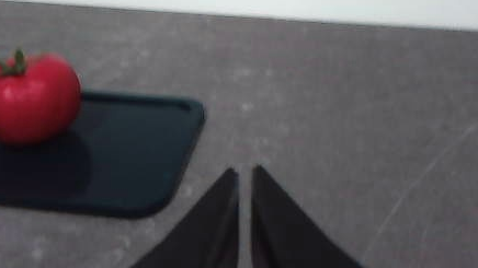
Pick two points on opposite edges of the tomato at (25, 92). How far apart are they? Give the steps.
Real span ≈ 7.3 cm
Edges: (25, 55), (25, 143)
Span in the image = 143 − 55 = 88 px
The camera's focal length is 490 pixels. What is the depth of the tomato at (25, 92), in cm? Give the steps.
Depth = focal length × real span / span in the image = 490 × 7.3 / 88 = 40.6 cm
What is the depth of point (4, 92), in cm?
37.6
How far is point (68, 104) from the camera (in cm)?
40.1
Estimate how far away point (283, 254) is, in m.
0.082
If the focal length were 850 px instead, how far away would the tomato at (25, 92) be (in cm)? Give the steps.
Depth = focal length × real span / span in the image = 850 × 7.3 / 88 = 70.5 cm
